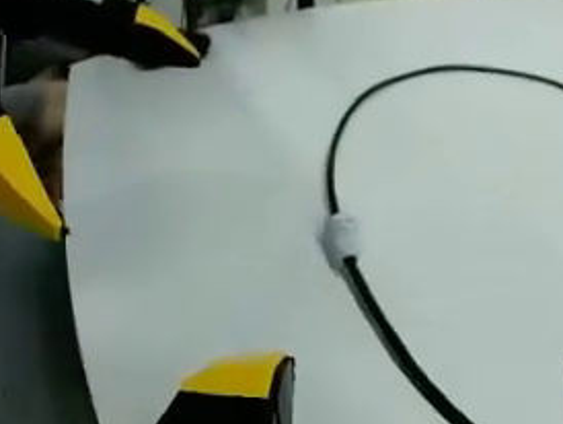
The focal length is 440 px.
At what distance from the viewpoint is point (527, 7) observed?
678 mm

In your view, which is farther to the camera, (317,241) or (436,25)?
(436,25)

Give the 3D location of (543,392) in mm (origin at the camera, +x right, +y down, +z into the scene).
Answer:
(134, 105, 193)

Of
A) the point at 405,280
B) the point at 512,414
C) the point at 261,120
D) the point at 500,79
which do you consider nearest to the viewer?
the point at 512,414

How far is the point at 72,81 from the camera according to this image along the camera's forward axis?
0.491 m

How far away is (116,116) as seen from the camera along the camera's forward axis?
426 mm

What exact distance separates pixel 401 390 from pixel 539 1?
34.38 inches

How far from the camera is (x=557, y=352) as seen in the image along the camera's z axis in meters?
0.208

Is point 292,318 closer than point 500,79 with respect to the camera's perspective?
Yes

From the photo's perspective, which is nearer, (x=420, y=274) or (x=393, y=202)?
(x=420, y=274)

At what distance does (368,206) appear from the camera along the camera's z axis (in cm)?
31.4

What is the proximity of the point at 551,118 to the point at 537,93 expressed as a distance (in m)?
0.057

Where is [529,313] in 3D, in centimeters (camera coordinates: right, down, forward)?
(14.6, 6.7, 23.1)

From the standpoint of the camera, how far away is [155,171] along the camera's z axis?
0.356 metres

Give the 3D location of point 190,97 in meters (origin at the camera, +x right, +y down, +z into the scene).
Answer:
(-0.100, -0.114, 0.442)

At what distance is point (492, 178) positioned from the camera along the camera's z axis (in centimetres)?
32.5

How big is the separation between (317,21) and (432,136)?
314 millimetres

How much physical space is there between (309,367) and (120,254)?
6.01 inches

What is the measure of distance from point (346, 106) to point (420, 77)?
0.367 feet

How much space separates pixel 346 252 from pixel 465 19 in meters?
0.528

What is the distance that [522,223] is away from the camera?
286 mm

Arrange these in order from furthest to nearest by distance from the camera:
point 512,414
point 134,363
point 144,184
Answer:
point 144,184, point 134,363, point 512,414

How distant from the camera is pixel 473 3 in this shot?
2.216 ft
